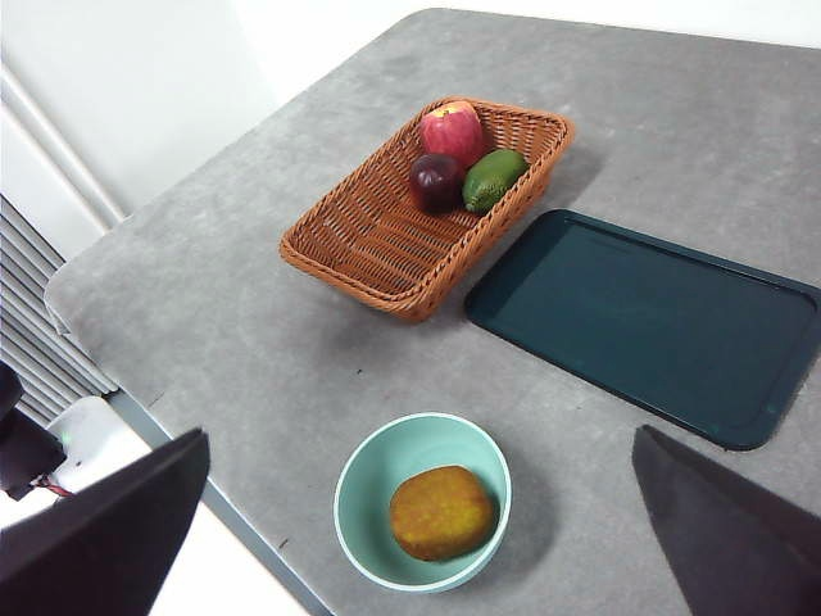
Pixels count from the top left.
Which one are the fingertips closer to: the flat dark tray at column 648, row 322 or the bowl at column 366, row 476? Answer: the bowl
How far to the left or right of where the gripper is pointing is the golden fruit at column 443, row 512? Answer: 1.4 centimetres to the right
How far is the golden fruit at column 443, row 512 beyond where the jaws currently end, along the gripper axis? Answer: about 20.4 centimetres
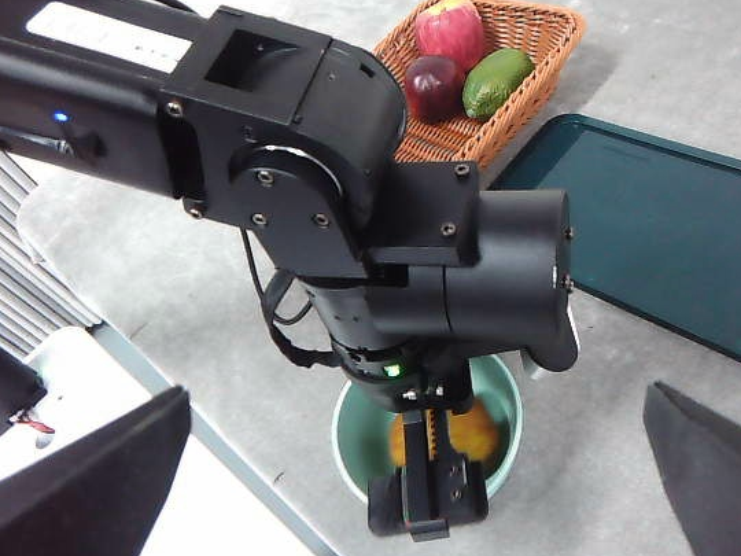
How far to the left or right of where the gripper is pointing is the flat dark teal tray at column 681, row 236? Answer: 20.0 centimetres to the right
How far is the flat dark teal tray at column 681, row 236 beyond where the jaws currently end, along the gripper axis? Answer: about 34.0 centimetres
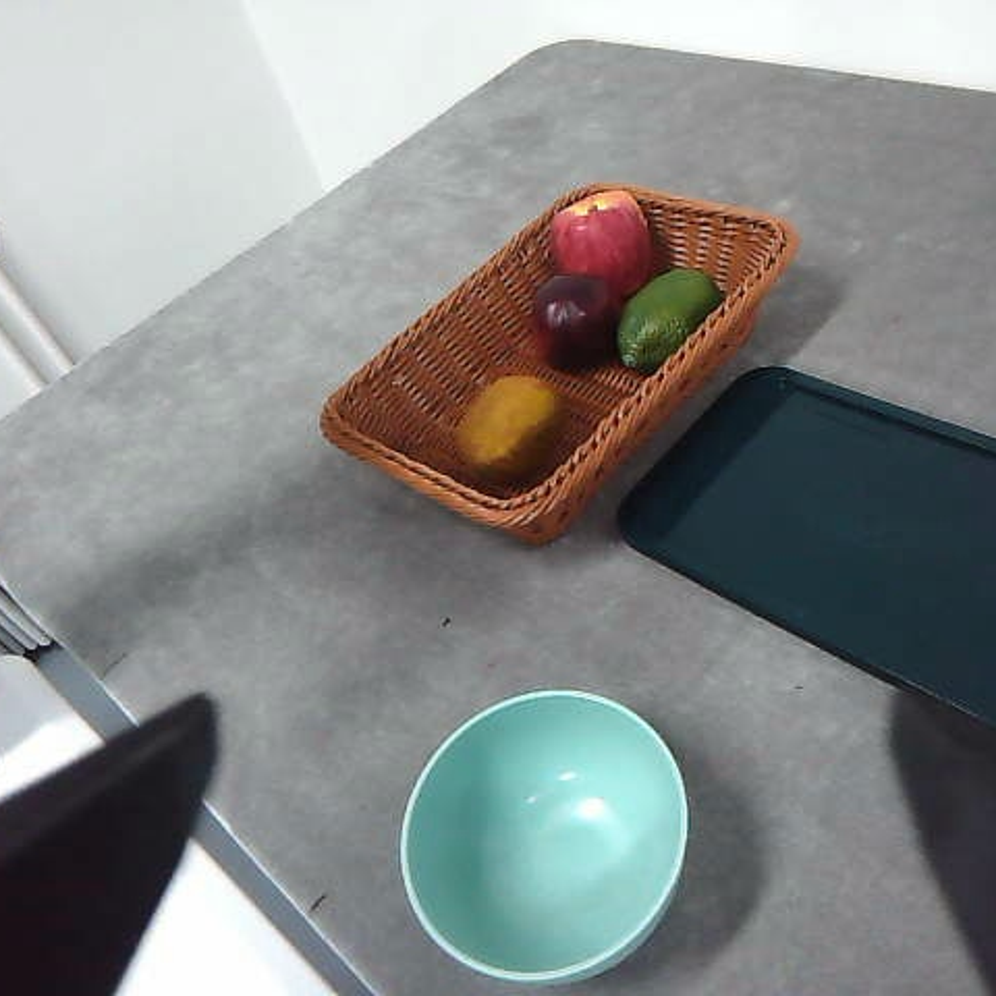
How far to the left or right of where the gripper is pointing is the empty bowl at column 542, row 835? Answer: 0.6 centimetres to the left
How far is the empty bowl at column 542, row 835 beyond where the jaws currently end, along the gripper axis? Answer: about 23.5 centimetres
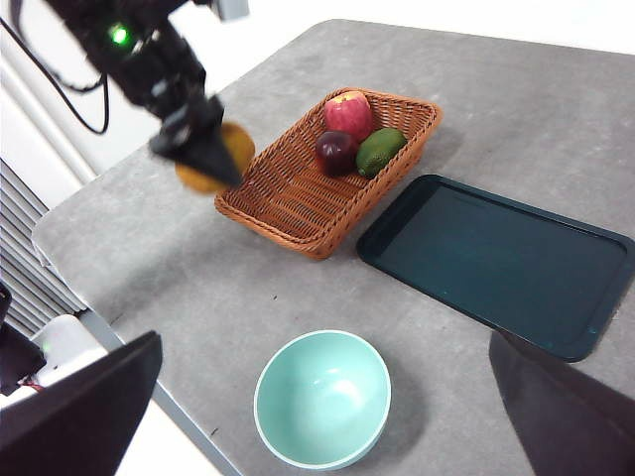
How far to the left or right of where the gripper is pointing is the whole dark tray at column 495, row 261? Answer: 18.4 centimetres to the right
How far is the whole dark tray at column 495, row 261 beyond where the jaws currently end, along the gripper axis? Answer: about 34.0 centimetres
